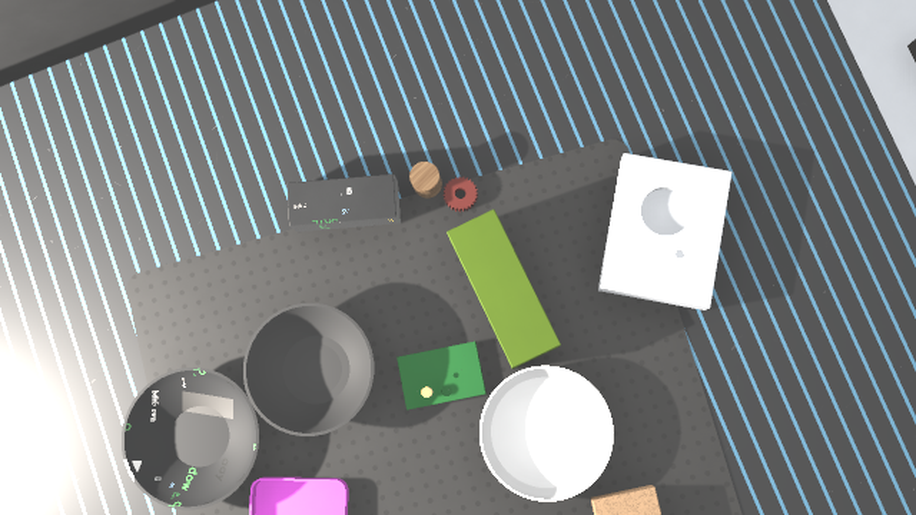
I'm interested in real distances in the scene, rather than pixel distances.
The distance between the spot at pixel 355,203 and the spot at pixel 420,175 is 70 millimetres.
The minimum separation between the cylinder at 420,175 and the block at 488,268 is 47 millimetres.
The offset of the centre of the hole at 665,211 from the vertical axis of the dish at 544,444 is 247 millimetres.
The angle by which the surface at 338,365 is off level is 1 degree.
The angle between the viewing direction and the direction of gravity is 9 degrees.
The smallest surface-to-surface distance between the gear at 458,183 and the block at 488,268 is 19 millimetres.
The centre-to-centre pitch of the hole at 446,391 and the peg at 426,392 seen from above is 19 millimetres.
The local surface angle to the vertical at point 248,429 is 48 degrees.
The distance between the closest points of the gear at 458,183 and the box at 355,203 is 47 millimetres.
